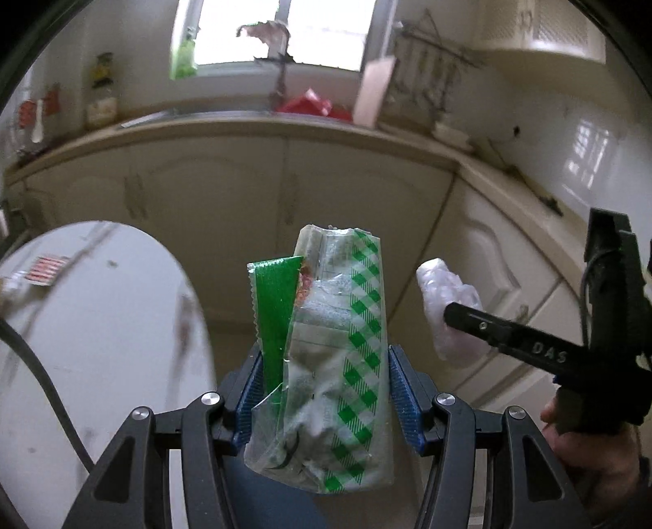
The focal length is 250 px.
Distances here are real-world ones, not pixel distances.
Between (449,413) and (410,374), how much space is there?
0.03m

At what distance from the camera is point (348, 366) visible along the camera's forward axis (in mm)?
99

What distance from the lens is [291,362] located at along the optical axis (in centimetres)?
9.7

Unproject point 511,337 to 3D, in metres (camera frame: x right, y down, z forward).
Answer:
(0.138, 0.052, 0.156)

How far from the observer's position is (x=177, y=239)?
661mm

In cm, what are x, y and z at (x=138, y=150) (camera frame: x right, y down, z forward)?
(-46.3, -29.2, 49.1)

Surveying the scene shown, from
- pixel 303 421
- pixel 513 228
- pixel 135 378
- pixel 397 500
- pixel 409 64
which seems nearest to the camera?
pixel 303 421

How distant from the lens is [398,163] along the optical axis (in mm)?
591

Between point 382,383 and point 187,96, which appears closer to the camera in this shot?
point 382,383

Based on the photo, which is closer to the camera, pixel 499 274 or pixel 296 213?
pixel 499 274

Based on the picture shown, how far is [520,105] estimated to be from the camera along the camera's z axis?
0.88 m

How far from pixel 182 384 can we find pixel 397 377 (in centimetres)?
16.2

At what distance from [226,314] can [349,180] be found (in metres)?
0.60

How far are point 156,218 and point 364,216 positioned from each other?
1.855 ft

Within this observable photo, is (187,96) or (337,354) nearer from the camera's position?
(337,354)

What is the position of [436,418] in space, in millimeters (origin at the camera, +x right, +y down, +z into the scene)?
(36, 50, 70)

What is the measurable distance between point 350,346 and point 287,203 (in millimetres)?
572

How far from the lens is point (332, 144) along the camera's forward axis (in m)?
0.55

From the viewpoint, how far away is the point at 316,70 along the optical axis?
2.887 feet

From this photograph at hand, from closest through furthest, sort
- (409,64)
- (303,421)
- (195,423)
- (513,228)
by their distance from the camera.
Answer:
(195,423) → (303,421) → (513,228) → (409,64)

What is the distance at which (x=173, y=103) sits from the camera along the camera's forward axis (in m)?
0.86

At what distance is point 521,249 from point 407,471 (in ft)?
2.63

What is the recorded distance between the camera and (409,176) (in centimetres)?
61.4
